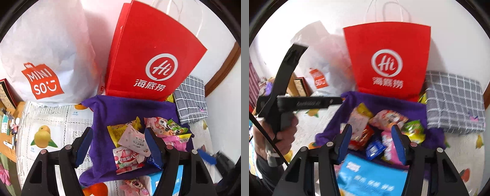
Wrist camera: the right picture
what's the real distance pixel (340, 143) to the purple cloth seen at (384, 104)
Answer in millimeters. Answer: 260 mm
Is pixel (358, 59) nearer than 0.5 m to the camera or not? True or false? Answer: true
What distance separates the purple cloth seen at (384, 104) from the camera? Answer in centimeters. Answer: 32.4 cm
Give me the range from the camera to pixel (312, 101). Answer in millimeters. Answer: 116 mm
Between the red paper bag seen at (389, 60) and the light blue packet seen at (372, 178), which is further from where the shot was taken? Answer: the red paper bag
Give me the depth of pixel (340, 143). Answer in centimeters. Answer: 7.8 cm
